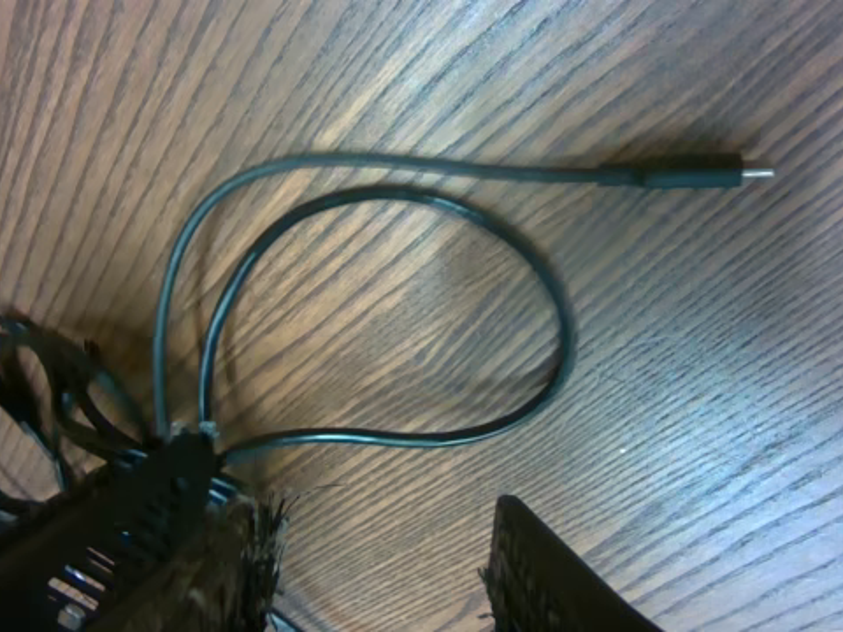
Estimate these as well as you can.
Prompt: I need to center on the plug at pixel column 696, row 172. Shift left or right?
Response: right

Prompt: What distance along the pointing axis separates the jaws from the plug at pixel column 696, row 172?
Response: 7.6 cm

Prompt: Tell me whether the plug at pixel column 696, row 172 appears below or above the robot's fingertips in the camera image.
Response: above

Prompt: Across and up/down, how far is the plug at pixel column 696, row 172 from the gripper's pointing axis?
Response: right by 7.8 cm, up by 4.3 cm

